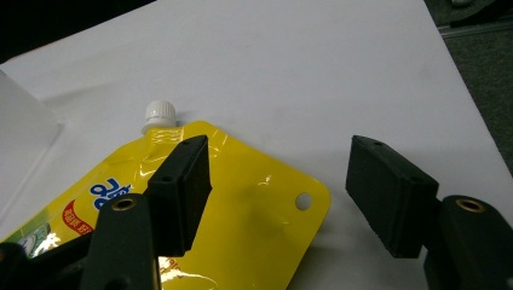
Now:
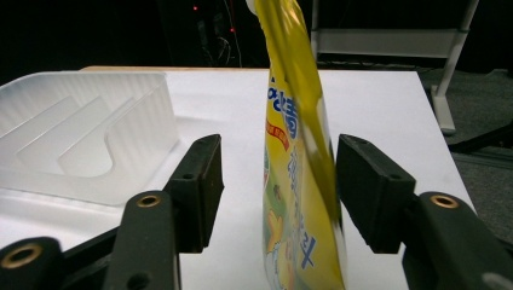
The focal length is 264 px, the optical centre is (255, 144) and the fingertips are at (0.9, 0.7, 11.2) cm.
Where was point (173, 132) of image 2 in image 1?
[50, 120]
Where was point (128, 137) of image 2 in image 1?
out of view
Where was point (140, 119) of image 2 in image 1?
out of view
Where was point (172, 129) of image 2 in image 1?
[47, 118]
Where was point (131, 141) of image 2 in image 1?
out of view
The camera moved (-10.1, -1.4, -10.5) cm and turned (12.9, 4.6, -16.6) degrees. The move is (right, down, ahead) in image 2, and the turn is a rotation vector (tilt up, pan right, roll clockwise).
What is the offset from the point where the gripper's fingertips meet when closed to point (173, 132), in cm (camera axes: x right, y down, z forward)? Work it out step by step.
Same point in image 1: (50, 120)
Lens distortion: small
Without the rotation = (50, 120) rotated by (-12.9, -4.6, 16.6) degrees = (27, 116)
Parallax in x = 27 - 173 = -146 px
Pixels from centre = 27 - 255 = -228 px
Depth = (focal length * move right - pixels from centre * move ahead) / parallax = (264 * (-10.1) - (-228) * (-10.5)) / (-146) = (-2666.4 - 2394) / (-146) = -5060.4 / (-146) = 34.7 cm
Right of the camera = (x - centre x) * depth / focal length = (173 - 255) * 34.7 / 264 = -10.8 cm
Down from the camera = (y - centre y) * depth / focal length = (132 - 144) * 34.7 / 264 = -1.6 cm
From the fingertips = (right, down, depth) - fingertips = (-10.8, -1.6, 34.7) - (0.9, 0.7, 11.2) = (-11.7, -2.3, 23.5) cm
If I closed now, would that point be between the fingertips? no
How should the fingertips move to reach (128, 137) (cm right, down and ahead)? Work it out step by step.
Same point in image 1: out of view, so can't triangulate
Estimated depth ~ 25.5 cm
Right of the camera = (x - centre x) * depth / focal length = (128 - 255) * 25.5 / 264 = -12.3 cm
Down from the camera = (y - centre y) * depth / focal length = (137 - 144) * 25.5 / 264 = -0.7 cm
From the fingertips = (right, down, depth) - fingertips = (-12.3, -0.7, 25.5) - (0.9, 0.7, 11.2) = (-13.2, -1.4, 14.3) cm
If I closed now, would that point be between the fingertips? no
